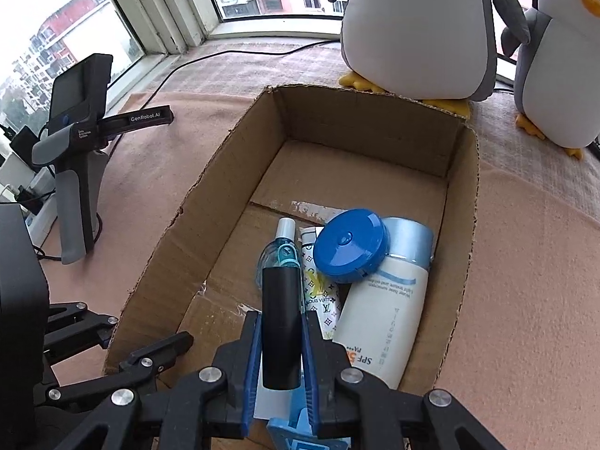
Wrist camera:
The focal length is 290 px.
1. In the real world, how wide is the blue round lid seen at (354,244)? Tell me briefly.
Looks like 48 mm.
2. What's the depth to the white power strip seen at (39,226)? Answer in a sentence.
It's roughly 296 mm from the lens.
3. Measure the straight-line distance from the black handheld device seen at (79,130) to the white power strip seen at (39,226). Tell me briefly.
About 189 mm apart.
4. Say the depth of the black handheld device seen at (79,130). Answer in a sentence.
The black handheld device seen at (79,130) sits about 206 mm away.
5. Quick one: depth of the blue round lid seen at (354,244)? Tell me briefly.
Approximately 169 mm.
